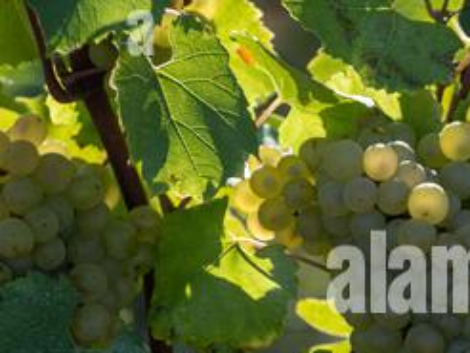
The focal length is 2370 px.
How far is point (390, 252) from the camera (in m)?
0.999
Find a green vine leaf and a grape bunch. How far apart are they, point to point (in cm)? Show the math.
Green vine leaf: pixel (186, 113), depth ≈ 101.4 cm
Grape bunch: pixel (440, 212), depth ≈ 99.1 cm
Gap across the image ≈ 11.7 cm
Depth gap = 101.4 − 99.1 = 2.3 cm
Straight-line distance = √(gap across the image² + depth gap²) = √(11.7² + 2.3²) = 11.9 cm
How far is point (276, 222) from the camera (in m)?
1.047
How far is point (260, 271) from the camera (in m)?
1.050
